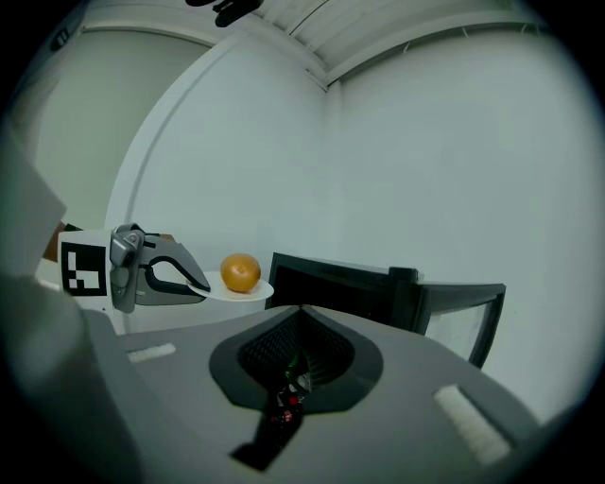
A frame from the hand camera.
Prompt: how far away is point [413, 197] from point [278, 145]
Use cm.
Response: 74.9 cm.

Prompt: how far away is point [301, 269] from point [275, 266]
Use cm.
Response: 11.6 cm.

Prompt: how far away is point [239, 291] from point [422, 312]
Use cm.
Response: 24.7 cm.

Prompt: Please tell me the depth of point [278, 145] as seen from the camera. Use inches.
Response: 28.5 in.

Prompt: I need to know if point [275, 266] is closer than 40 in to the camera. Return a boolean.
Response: True

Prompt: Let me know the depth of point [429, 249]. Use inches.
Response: 18.0 in.

